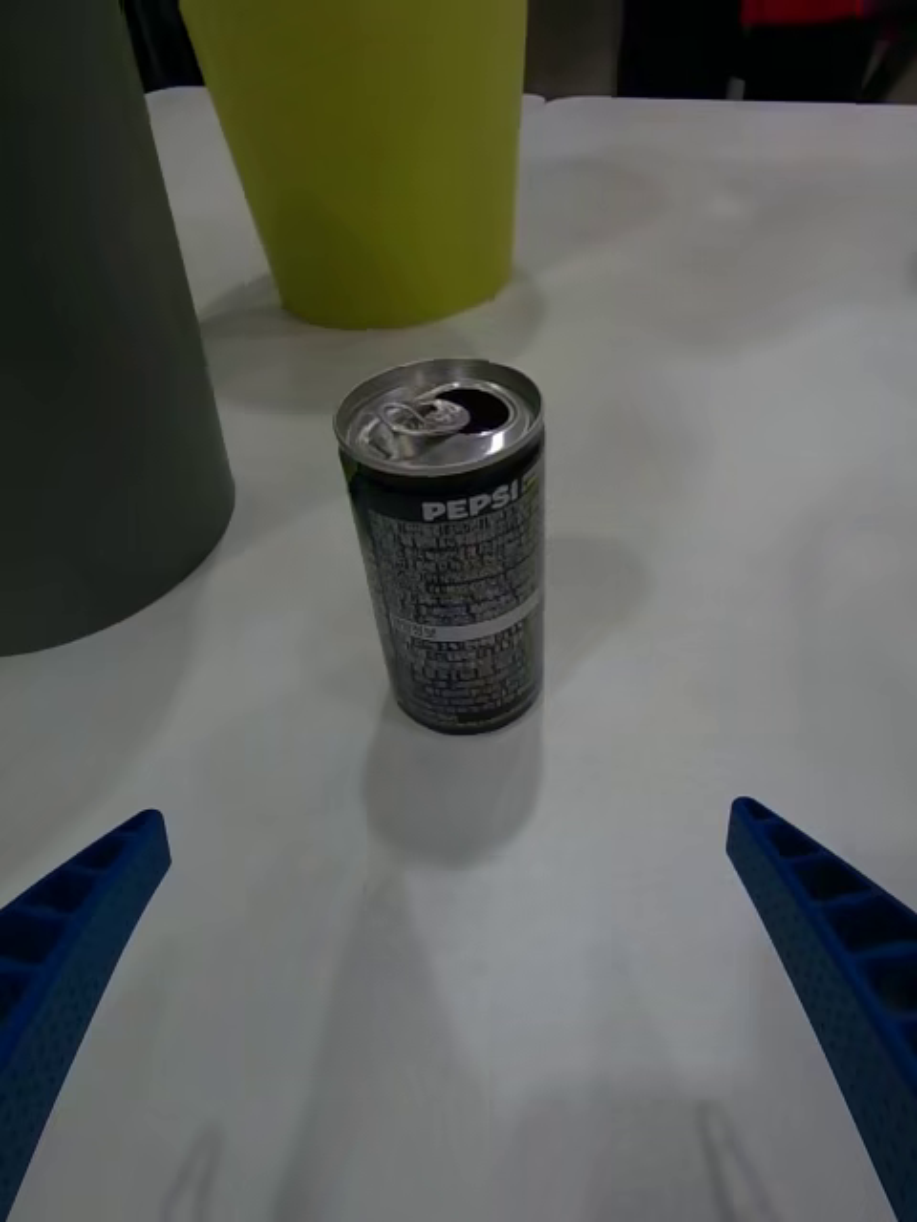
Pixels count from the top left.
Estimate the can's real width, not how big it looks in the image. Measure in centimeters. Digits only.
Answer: 4.8
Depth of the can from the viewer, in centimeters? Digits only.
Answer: 17.2
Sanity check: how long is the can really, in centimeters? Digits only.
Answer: 11.1
